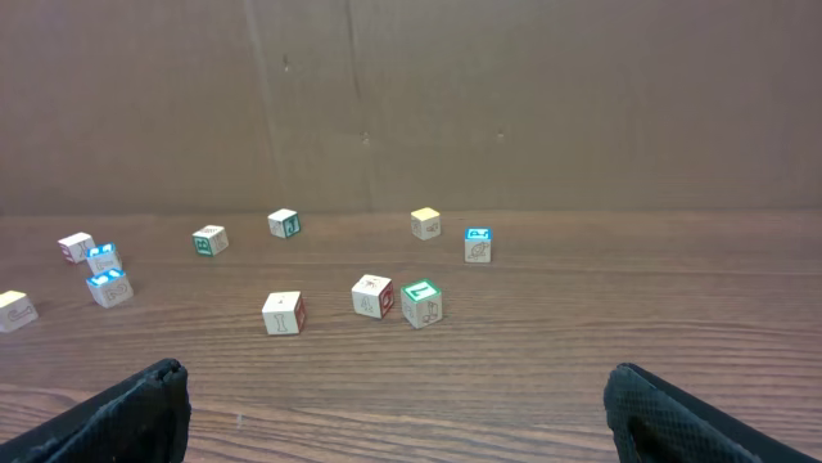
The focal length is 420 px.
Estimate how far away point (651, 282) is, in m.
0.43
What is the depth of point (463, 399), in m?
0.32
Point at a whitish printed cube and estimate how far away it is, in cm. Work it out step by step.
Position in the image: (373, 291)
Endpoints: (352, 293), (393, 300)
Size in pixels = √((393 − 352)² + (300 − 293)²) = 42 px
Real size ≈ 4.1 cm
Distance from the camera = focal length × real size ÷ size in pixels = 420 × 4.1 ÷ 42 = 41.0 cm
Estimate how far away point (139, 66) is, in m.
0.63
